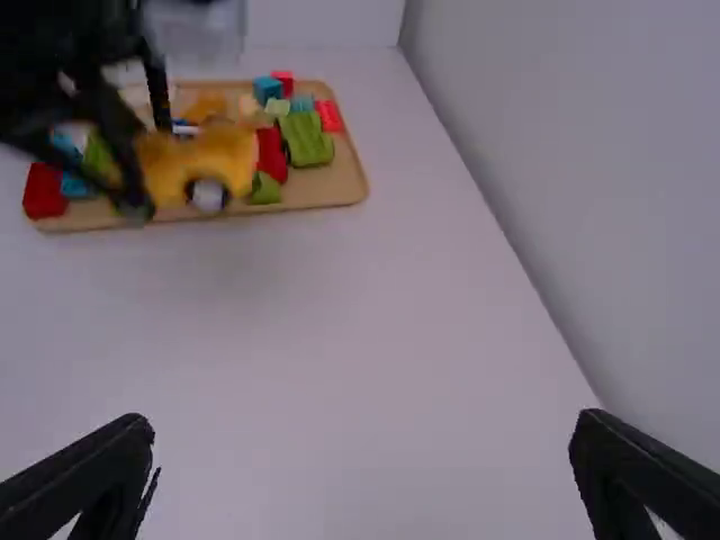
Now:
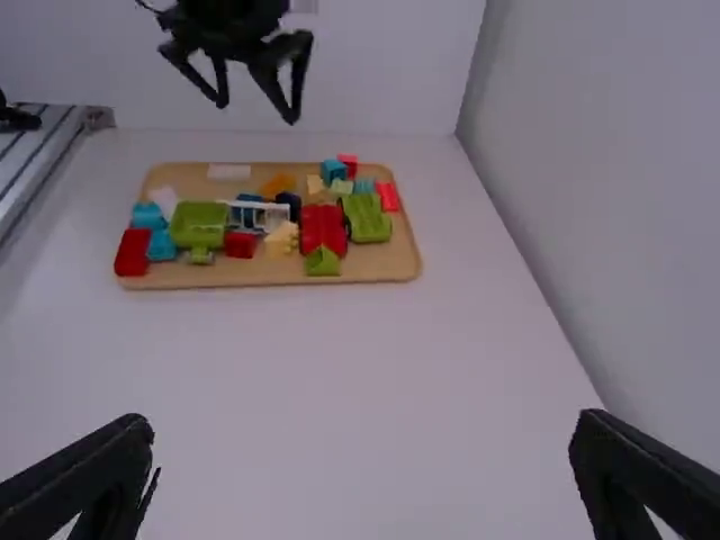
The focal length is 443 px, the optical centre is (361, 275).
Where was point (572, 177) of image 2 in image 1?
[519, 86]
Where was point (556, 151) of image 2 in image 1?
[503, 58]
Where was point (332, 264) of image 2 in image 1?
[272, 192]
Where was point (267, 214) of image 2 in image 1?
[196, 139]
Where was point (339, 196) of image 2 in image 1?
[275, 117]
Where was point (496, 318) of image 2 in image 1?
[445, 239]
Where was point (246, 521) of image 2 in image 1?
[200, 460]
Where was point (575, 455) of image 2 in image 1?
on the gripper
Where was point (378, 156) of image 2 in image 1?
[316, 72]
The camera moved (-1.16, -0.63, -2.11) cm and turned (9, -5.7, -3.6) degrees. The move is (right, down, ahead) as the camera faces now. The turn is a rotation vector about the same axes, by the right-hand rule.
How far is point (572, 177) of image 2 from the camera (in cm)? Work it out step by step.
Same point in image 1: (519, 86)
Lens distortion: small
Corrected for the turn = (519, 86) rotated by (-9, 5.7, 3.6) degrees = (570, 169)
Parallax in y = 169 - 177 = -8 px, too small to triangulate
Depth ≈ 55.0 cm
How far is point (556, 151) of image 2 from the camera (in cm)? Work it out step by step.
Same point in image 1: (503, 58)
Lens distortion: small
Corrected for the turn = (503, 58) rotated by (-9, 5.7, 3.6) degrees = (554, 143)
Parallax in y = 143 - 151 = -8 px, too small to triangulate
Depth ≈ 58.0 cm
